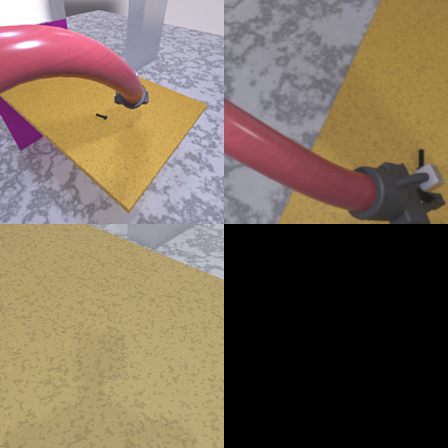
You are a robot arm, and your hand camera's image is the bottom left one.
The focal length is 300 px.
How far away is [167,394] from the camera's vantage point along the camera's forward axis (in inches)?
12.30

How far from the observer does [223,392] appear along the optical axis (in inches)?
12.41

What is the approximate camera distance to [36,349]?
0.359 metres

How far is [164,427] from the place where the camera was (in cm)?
28.4

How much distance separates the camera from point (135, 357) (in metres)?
0.352
